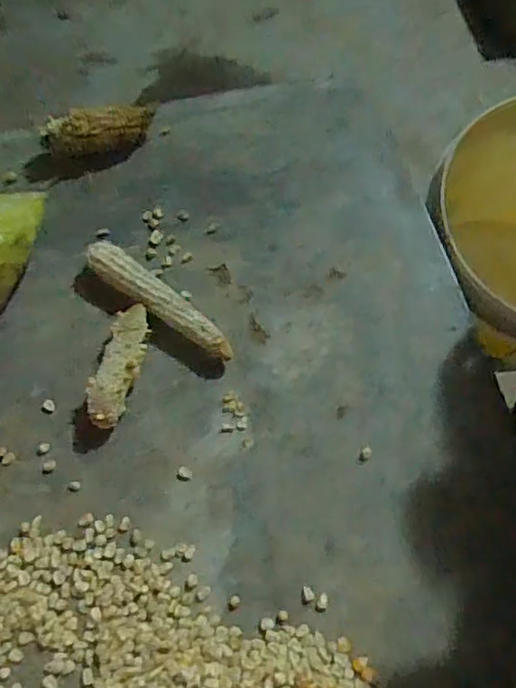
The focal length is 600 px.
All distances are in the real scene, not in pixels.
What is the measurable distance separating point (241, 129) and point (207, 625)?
1.617 feet

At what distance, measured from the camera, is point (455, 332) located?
547 mm

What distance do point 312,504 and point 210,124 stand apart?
1.384 ft

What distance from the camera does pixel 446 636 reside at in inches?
17.06

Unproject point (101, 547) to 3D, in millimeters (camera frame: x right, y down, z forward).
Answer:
(-125, 163, 476)

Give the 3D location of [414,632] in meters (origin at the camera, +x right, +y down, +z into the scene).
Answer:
(0.117, 0.215, 0.438)

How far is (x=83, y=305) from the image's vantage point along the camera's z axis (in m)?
0.578

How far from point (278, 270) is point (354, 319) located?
0.089 meters

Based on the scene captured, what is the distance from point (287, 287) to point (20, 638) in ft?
1.209

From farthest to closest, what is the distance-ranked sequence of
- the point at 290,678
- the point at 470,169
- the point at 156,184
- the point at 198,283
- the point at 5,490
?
the point at 470,169, the point at 156,184, the point at 198,283, the point at 5,490, the point at 290,678

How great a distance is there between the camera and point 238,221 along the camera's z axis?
61.1cm

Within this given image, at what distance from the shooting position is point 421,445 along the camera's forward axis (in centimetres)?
49.8

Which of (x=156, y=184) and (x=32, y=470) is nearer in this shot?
(x=32, y=470)

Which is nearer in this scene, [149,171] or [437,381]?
[437,381]

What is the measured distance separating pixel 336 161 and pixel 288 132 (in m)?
0.062

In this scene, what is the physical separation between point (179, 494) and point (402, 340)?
0.240 meters

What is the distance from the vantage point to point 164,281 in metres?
0.566

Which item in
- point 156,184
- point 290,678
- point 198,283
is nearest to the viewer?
point 290,678

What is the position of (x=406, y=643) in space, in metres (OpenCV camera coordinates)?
(0.110, 0.222, 0.436)

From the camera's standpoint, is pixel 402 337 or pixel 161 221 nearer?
pixel 402 337

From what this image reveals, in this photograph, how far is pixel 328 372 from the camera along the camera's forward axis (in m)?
0.529

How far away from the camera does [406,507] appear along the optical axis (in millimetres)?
476

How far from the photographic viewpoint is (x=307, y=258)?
1.928 feet
